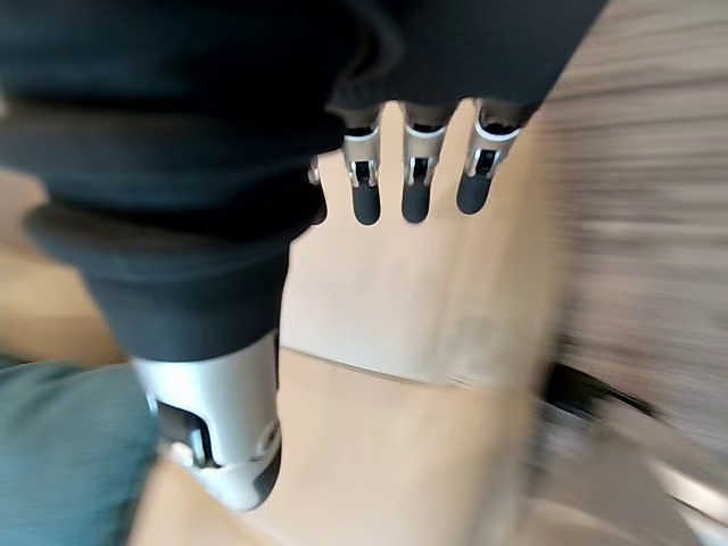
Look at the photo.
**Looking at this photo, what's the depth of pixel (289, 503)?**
~330 mm

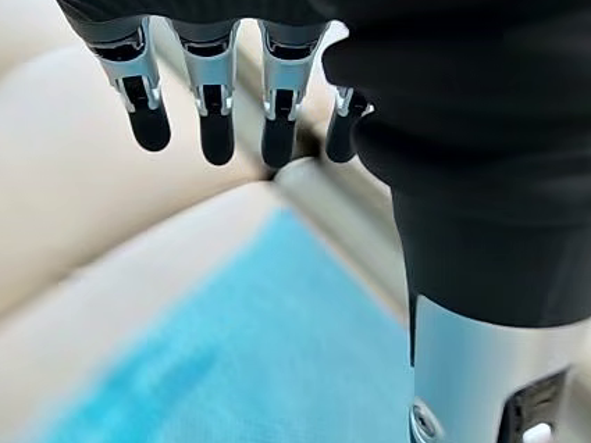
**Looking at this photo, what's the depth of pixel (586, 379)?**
~334 mm

